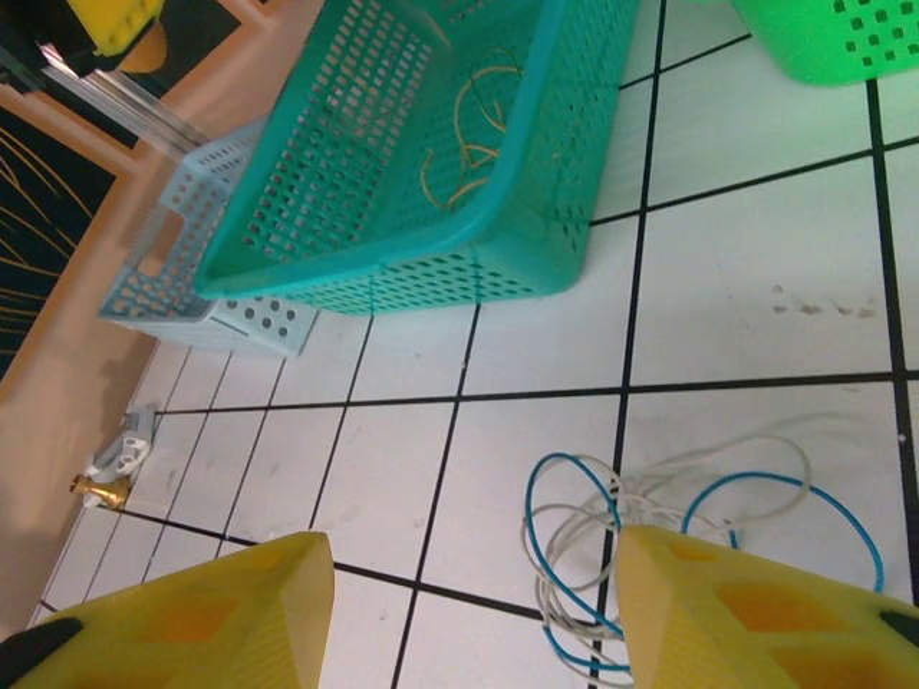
To get rid of the part of the green basket @ x=824, y=42 with a single half-width crop, which side should I cut away, left or right?
a. right b. left
a
To tow the green basket @ x=824, y=42 toward the nearer side edge of the picture, do you pull it left?
a. no b. yes
a
